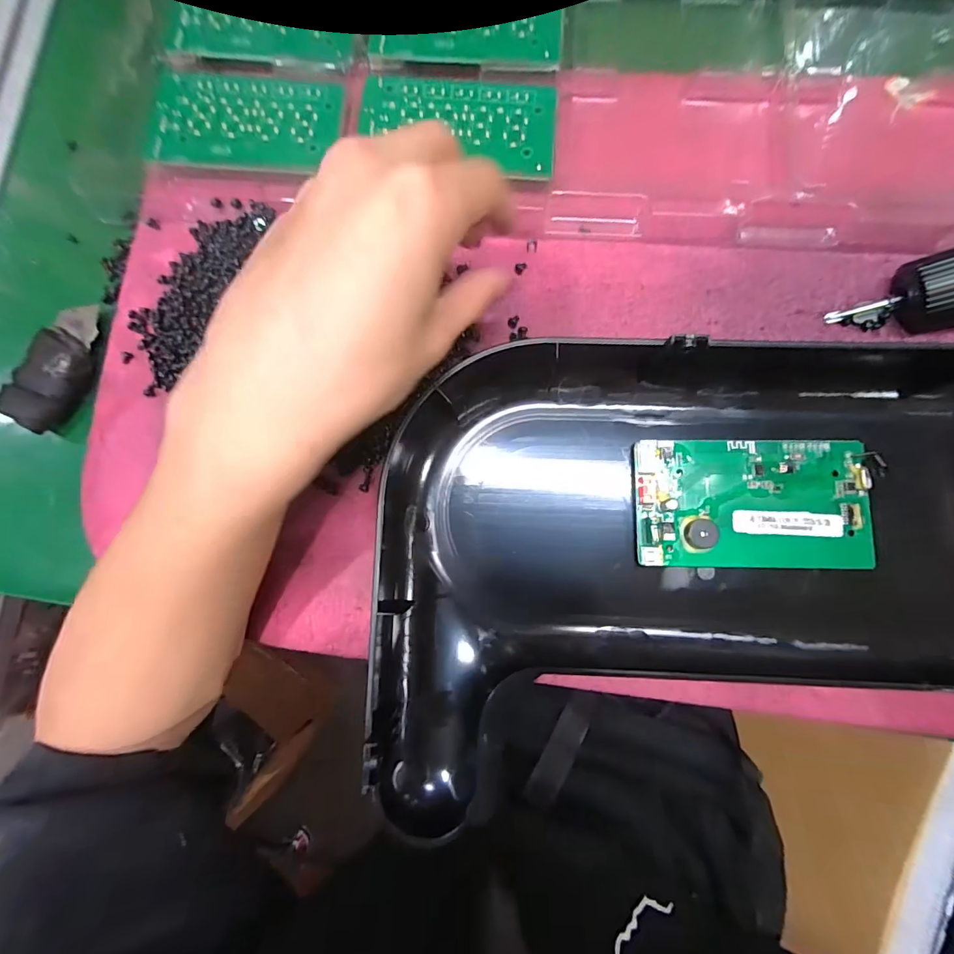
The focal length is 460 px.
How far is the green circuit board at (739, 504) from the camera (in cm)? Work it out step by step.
Edge pixels: (635, 504), (870, 504)
True size: about 11.2 cm
Apparent size = 870 - 635 = 235 px
Depth = focal length * true size / apparent size = 460 * 11.2 / 235 = 21.9 cm
